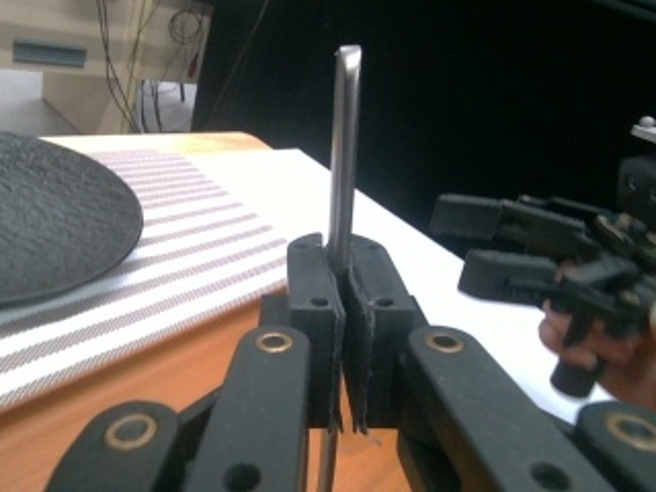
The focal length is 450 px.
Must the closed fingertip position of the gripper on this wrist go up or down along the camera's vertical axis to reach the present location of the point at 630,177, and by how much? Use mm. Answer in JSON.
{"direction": "up", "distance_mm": 46}

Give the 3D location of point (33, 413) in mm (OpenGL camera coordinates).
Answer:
(-141, -80, -199)

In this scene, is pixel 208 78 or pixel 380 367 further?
pixel 208 78

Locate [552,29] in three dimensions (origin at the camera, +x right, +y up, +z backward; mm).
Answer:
(474, 460, -985)

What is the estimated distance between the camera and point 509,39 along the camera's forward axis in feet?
3.412

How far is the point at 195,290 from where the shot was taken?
32.7 centimetres

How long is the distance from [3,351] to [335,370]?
22.7 centimetres

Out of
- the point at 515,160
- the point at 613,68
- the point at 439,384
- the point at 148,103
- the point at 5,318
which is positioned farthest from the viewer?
the point at 148,103

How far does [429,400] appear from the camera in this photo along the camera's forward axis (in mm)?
67

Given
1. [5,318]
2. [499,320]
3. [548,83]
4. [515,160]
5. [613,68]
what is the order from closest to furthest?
[5,318] < [499,320] < [613,68] < [548,83] < [515,160]

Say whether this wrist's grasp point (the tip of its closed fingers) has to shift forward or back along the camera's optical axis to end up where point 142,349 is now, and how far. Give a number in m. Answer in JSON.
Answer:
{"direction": "forward", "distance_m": 0.134}

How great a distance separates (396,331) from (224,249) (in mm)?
322

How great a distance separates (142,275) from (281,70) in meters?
1.309

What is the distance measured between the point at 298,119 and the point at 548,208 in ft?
4.210

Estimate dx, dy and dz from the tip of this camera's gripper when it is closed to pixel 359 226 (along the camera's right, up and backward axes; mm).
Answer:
(37, 30, -422)

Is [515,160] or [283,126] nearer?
[515,160]

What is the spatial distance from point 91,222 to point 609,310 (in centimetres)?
32.5

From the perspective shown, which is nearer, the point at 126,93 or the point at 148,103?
the point at 126,93

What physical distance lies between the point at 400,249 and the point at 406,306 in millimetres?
456

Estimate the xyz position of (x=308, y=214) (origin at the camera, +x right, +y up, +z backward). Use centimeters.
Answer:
(-2.3, 3.6, -50.8)

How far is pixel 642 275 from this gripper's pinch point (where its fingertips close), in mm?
191

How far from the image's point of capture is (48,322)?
249 mm

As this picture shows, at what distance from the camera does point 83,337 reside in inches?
9.88

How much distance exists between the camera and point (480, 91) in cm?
109.6

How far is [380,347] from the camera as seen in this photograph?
8.1 centimetres

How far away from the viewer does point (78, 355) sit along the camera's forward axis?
0.788 feet

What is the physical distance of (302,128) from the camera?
1481 mm
